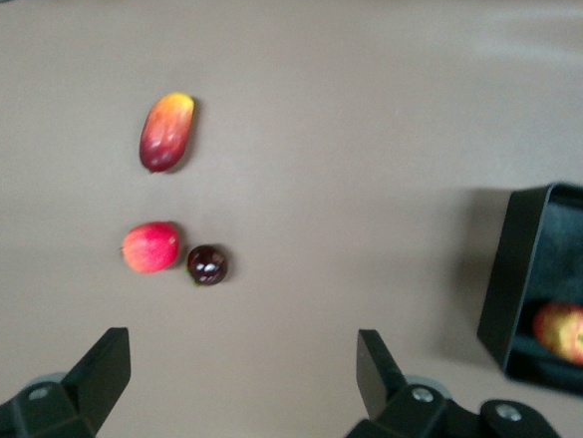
Taken left-right from the claw, the box at (515, 288) is located 31.1cm to the right.
Moving straight along its axis, the tool tip reaches the level of the box at (515, 288) after 29.6cm.
